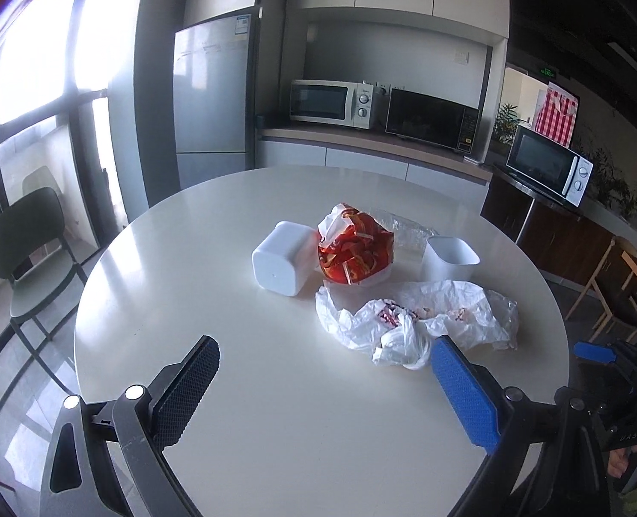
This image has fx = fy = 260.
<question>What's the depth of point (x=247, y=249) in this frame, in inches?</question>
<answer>14.1 in.</answer>
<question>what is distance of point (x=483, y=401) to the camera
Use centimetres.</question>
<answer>6.2 cm.</answer>
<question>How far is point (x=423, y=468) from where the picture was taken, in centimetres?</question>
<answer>13.8 cm.</answer>
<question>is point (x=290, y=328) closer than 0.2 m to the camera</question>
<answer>No.</answer>
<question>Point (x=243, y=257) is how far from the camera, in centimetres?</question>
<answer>34.2 cm.</answer>
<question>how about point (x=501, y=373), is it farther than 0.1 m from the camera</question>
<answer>Yes.</answer>
